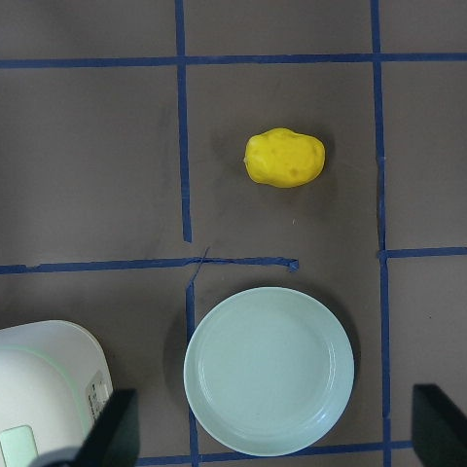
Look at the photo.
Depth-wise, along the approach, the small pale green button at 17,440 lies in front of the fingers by 0.182 m.
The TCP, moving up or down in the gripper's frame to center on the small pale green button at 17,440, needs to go 0.121 m down.
